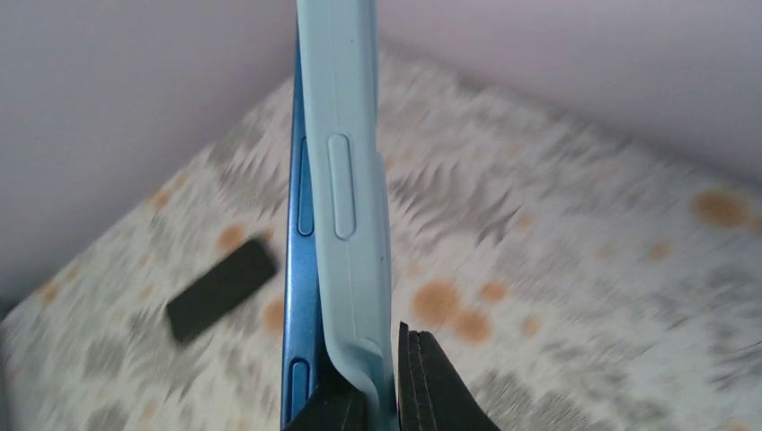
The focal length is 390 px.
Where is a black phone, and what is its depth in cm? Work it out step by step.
Location: (236, 277)
Edges: (170, 329), (269, 252)
Size in the image = √((269 − 170)² + (329 − 252)²) = 125 px
Actual size ≈ 14.6 cm
Depth = focal length × actual size / size in the image = 390 × 14.6 / 125 = 45.6 cm
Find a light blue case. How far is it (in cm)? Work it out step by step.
Location: (337, 21)
Edges: (313, 217), (387, 212)
Size in the image = √((387 − 313)² + (217 − 212)²) = 74 px
Actual size ≈ 1.3 cm
Depth = focal length × actual size / size in the image = 390 × 1.3 / 74 = 6.9 cm
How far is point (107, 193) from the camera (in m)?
0.630
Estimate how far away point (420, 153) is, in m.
0.485
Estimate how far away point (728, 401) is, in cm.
27.1
